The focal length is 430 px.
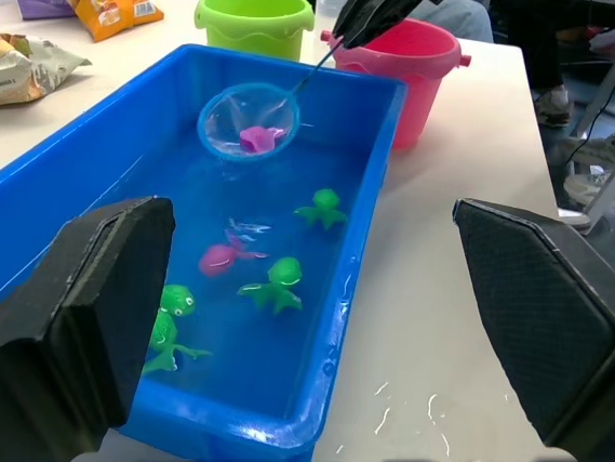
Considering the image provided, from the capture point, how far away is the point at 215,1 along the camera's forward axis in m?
0.426

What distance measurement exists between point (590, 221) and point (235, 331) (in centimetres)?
152.7

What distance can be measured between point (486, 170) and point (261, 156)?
0.729ft

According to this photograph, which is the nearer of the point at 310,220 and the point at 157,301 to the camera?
the point at 157,301

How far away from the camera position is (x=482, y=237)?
89 millimetres

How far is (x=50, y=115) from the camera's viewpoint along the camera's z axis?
0.404 m

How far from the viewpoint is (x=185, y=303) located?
22.1 cm

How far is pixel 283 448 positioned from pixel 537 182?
1.185ft

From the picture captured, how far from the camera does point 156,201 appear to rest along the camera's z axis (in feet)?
0.278

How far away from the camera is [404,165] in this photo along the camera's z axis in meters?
0.384

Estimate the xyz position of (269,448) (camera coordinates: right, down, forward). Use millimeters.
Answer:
(-12, 66, 126)

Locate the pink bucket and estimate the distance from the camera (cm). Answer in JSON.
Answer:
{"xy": [415, 71], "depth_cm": 31.0}

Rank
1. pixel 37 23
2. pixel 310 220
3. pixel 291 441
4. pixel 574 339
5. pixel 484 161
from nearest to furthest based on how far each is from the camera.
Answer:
pixel 574 339, pixel 291 441, pixel 310 220, pixel 484 161, pixel 37 23

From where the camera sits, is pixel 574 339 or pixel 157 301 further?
pixel 157 301

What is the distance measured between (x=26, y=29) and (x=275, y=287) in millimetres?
595

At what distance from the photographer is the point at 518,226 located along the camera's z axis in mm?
76

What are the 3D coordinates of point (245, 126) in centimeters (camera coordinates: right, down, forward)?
(-4.7, -7.8, 31.6)

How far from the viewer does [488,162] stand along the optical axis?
1.330 feet
